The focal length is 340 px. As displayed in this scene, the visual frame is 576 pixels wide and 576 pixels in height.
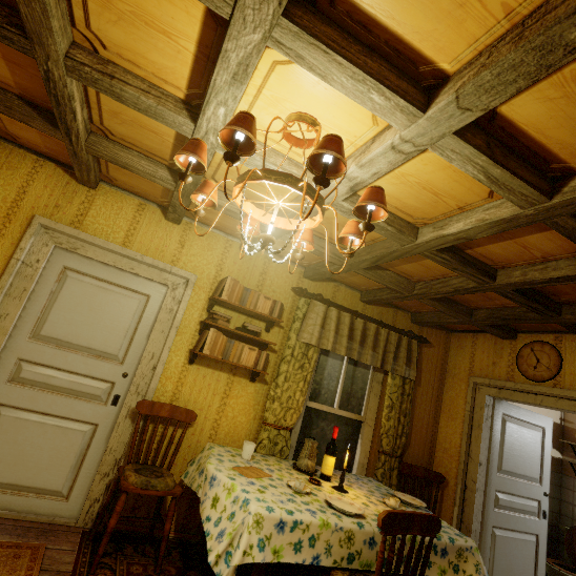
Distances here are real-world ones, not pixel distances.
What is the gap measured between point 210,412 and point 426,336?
304 cm

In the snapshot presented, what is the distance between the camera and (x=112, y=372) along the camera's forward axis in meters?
3.10

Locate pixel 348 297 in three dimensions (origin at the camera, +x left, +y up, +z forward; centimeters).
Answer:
(-75, -12, 427)

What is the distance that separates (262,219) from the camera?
6.13ft

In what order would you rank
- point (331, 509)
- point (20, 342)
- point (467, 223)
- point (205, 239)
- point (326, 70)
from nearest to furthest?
1. point (326, 70)
2. point (467, 223)
3. point (331, 509)
4. point (20, 342)
5. point (205, 239)

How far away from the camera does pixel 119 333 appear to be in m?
3.16

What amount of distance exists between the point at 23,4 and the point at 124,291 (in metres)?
2.32

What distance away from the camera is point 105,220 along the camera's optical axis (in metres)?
3.16

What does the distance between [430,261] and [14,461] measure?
12.7 ft

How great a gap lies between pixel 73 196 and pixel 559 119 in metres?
3.57

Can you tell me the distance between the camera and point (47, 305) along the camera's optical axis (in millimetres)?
2947

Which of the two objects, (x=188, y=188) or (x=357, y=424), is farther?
(x=357, y=424)

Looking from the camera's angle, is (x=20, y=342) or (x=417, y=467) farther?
(x=417, y=467)

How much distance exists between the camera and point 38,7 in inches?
52.3

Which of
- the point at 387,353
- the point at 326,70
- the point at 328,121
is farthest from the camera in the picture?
the point at 387,353

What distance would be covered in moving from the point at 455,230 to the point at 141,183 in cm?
264

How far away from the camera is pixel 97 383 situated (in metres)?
3.05

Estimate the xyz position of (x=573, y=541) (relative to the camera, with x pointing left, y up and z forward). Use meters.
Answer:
(-3.89, -3.46, 4.98)

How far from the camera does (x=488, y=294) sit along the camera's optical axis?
336cm

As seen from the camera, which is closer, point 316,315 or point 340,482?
point 340,482

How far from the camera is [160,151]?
2.41 m

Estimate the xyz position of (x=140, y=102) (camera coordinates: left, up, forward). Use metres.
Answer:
(0.81, 1.02, 1.77)

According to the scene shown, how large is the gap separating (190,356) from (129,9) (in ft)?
8.97
